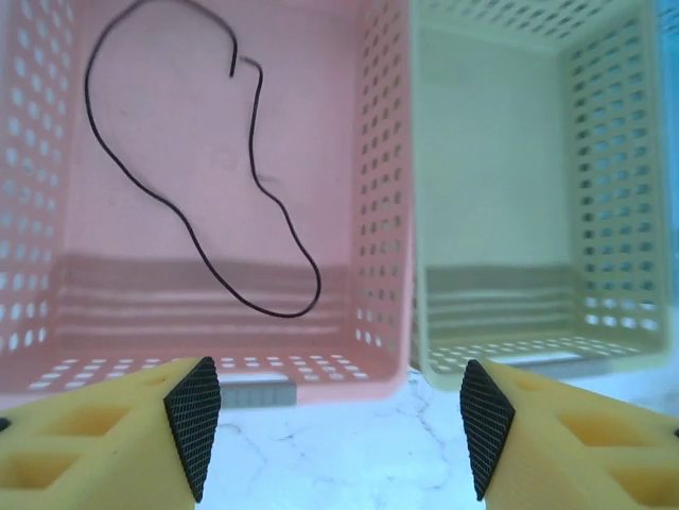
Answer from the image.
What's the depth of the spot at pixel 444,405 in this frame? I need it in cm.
Depth: 33.3 cm.

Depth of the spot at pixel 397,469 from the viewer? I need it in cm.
Somewhere near 31.8 cm.

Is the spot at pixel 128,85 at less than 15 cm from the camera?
no

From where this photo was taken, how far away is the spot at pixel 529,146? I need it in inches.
I'd estimate 14.5 in.

